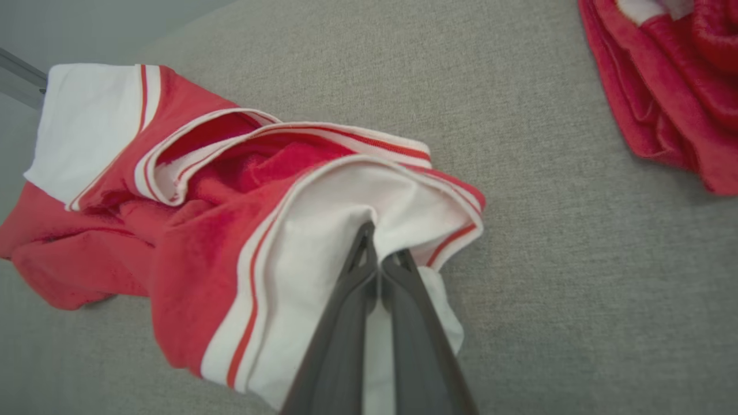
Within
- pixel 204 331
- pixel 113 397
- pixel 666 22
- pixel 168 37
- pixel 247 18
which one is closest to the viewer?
pixel 204 331

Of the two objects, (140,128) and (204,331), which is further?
(140,128)

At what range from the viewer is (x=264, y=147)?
15.3cm

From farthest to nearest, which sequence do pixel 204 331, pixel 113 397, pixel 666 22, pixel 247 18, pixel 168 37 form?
1. pixel 168 37
2. pixel 247 18
3. pixel 113 397
4. pixel 666 22
5. pixel 204 331

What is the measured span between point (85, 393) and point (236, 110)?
235mm

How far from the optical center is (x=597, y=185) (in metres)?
0.126

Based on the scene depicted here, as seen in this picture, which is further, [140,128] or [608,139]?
[140,128]

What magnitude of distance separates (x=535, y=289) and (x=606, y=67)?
118 mm

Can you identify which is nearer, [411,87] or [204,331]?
[204,331]

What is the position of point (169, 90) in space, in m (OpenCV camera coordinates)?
(-0.160, -0.095, 0.224)

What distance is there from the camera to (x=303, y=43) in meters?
0.222

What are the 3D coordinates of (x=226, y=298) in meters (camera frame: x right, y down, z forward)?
(-0.050, 0.033, 0.101)

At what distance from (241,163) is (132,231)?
0.234 ft

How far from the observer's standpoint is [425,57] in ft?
0.586

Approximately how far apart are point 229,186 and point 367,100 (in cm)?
9.8

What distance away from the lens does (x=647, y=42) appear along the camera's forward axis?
12.7 centimetres

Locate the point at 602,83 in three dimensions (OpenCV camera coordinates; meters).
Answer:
(0.117, -0.062, 0.137)

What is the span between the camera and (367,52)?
19.5cm

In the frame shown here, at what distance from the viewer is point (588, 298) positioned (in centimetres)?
11.6

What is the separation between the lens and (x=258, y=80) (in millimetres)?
223

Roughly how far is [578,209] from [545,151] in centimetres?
3.1

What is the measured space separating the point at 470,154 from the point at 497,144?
0.046 ft

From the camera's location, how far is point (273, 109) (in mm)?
205
